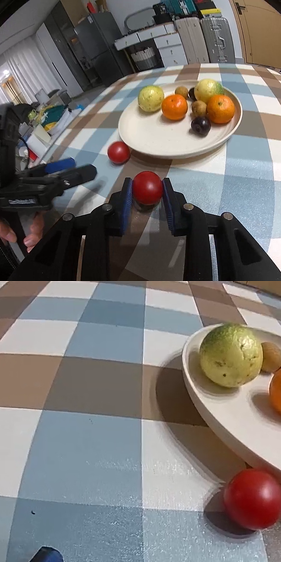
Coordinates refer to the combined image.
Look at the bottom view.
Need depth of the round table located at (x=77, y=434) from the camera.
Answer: 16.6 centimetres
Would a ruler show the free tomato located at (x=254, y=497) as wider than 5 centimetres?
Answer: no
